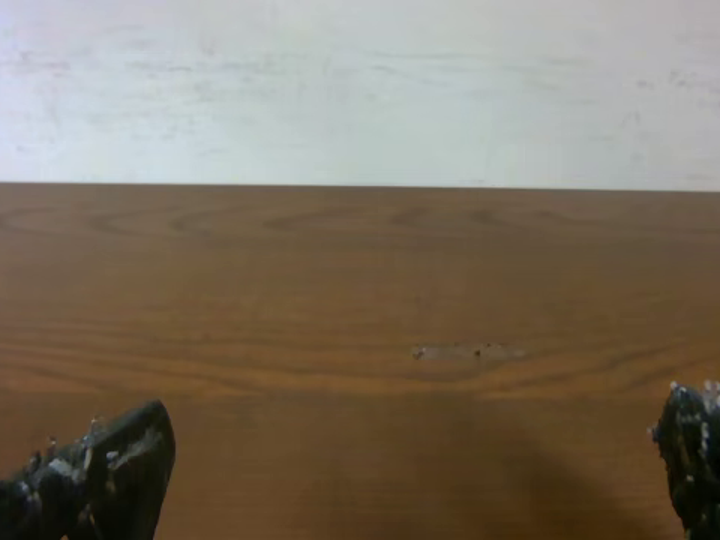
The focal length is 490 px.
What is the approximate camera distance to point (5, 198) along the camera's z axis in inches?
23.78

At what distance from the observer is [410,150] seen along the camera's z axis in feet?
1.897

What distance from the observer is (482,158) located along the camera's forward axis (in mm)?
576

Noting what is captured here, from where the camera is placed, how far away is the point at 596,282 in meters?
0.416

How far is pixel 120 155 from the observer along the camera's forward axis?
2.012 feet

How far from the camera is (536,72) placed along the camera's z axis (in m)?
0.522

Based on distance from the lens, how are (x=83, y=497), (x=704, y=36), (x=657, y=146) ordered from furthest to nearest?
(x=657, y=146)
(x=704, y=36)
(x=83, y=497)

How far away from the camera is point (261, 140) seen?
58.8 cm

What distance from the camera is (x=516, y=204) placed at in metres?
0.554

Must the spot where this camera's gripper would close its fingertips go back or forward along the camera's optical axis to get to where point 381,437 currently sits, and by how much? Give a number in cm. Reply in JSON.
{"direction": "forward", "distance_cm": 19.6}

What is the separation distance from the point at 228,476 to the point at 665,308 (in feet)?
1.152

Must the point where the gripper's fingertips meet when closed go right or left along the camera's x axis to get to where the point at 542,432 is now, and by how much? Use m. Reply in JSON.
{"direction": "right", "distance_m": 0.102}

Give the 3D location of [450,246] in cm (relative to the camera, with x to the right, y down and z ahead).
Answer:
(9.1, -2.3, 47.8)

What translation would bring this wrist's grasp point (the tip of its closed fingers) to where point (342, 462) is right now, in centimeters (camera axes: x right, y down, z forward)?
(-1.7, 7.5, 18.2)

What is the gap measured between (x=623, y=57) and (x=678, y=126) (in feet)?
0.367

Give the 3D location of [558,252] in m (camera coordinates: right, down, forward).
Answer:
(0.195, -0.017, 0.460)

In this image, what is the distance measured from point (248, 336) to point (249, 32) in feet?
1.127

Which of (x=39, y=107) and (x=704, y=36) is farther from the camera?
(x=39, y=107)

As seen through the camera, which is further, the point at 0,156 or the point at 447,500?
the point at 0,156

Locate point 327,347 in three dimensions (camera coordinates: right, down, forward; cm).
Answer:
(-2.3, 5.6, 36.0)

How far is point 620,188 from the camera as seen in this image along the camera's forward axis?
0.580 m

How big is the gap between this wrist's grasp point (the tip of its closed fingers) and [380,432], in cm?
20.9

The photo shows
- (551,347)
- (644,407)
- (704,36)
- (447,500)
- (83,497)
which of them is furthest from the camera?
(704,36)

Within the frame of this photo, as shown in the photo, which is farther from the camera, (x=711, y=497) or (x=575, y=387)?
(x=575, y=387)

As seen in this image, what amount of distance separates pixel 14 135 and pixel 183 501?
552 millimetres

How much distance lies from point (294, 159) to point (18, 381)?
0.360 meters
